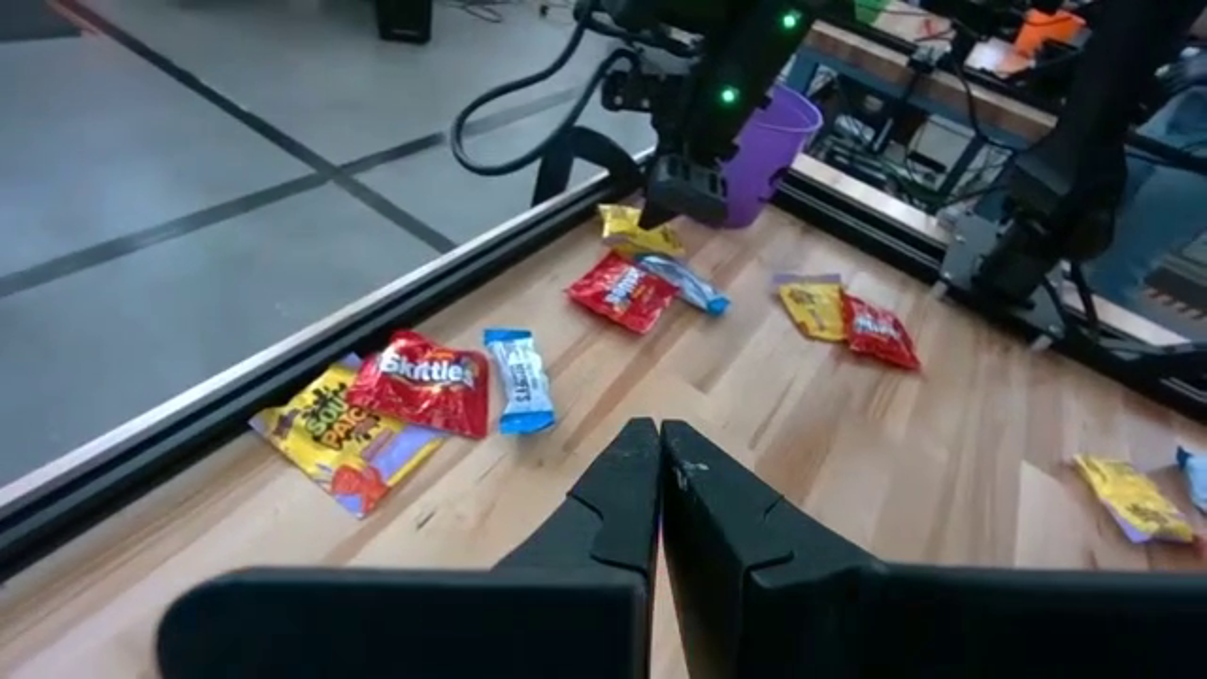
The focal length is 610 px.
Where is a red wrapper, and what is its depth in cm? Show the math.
Location: (421, 383)
Edges: (364, 362), (488, 402)
Size in the image = sqrt((488 - 364)**2 + (402 - 362)**2) = 130 px
Physical size ~ 7.7 cm
Distance = focal length * physical size / size in the image = 610 * 7.7 / 130 = 36.1 cm
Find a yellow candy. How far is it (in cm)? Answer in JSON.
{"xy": [627, 236], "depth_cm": 53.2}
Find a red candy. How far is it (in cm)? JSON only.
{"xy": [877, 336], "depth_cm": 52.6}
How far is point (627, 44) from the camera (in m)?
0.413
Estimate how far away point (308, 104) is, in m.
2.351
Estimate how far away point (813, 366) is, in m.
0.490
